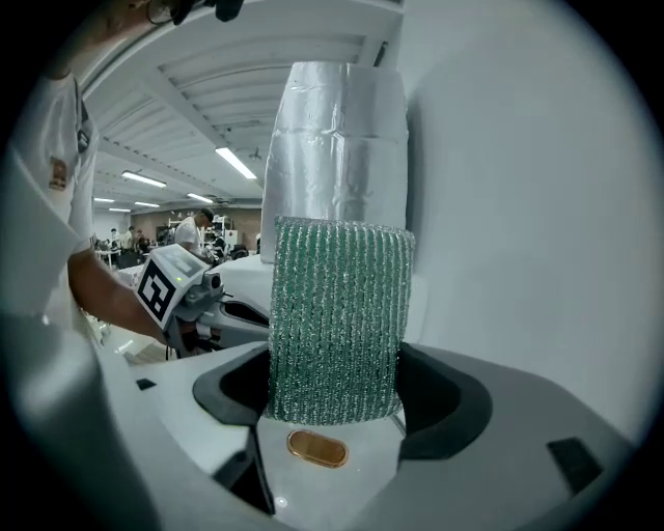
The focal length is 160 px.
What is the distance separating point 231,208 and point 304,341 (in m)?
4.452

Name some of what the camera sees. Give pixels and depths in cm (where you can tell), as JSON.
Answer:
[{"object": "silver foil duct", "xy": [337, 136], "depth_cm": 33.7}, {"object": "knob", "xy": [316, 449]}]

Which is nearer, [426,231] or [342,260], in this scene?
[342,260]

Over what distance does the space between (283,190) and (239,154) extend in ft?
9.528

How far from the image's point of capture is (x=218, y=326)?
138mm

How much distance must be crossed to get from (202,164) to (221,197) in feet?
4.761

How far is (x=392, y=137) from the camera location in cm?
34.7

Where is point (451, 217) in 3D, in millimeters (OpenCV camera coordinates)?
(262, -104, 292)

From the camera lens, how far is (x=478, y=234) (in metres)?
0.226

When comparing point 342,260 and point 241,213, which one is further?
point 241,213

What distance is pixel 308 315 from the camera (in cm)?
8.1

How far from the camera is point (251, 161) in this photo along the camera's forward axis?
7.896 feet

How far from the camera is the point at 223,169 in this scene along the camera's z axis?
236.6 centimetres

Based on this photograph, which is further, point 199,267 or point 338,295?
point 199,267

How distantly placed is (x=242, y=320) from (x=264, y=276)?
141 millimetres

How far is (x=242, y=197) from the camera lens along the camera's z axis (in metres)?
3.515

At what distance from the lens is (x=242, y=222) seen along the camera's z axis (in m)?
3.478

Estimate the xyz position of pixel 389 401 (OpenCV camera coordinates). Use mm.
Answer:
(34, 84, 74)
